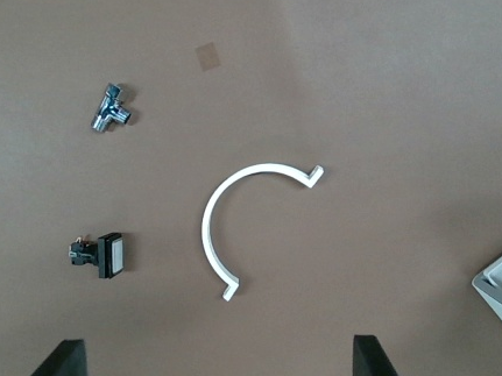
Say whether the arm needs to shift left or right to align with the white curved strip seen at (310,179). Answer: right
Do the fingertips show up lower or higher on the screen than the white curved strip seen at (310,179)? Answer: lower
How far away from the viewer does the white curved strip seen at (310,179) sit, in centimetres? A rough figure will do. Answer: 54 cm
